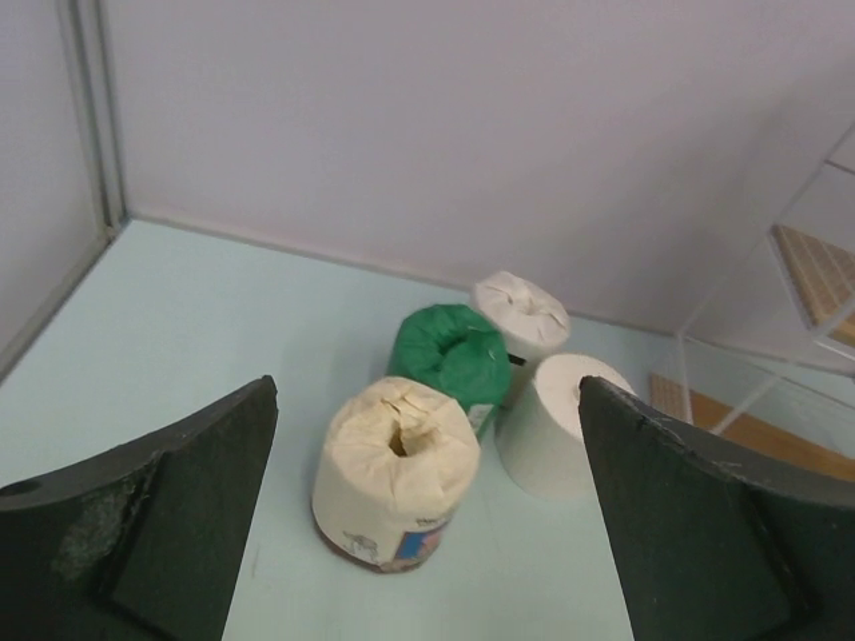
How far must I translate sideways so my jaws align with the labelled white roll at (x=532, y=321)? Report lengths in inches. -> From here, 4.1 in to the right.
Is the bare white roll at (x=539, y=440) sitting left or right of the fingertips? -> My answer: right.
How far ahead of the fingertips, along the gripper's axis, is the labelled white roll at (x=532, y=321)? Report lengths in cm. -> The labelled white roll at (x=532, y=321): 25.4 cm.
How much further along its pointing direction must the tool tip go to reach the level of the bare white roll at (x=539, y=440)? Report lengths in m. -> The bare white roll at (x=539, y=440): 0.139 m.
